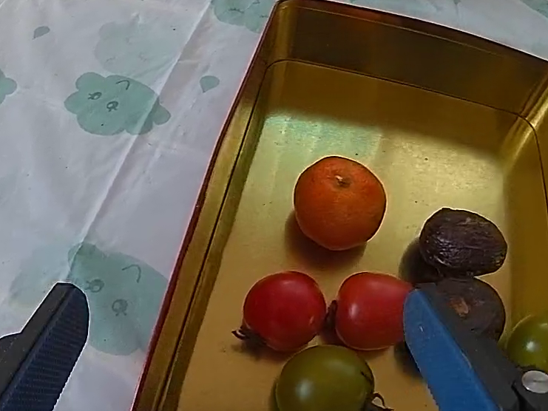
How far should the jaws open to grab the round red tomato at (284, 311) in millimetres? Number only.
31
teleop here, will the tangerine at (337, 191) fit between the pads at 28 mm open?
No
How far is the gold rectangular metal tin at (456, 118) from where the picture was taken in millimetres? Number only.
252
